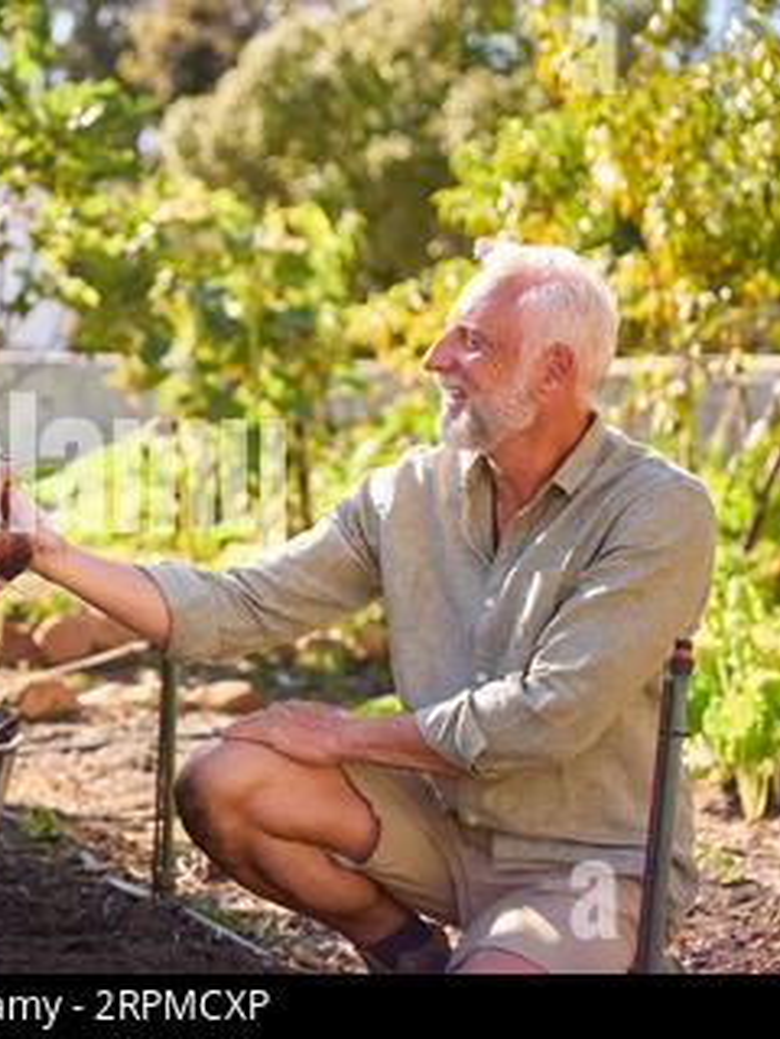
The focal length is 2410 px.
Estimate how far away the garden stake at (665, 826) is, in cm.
270.5
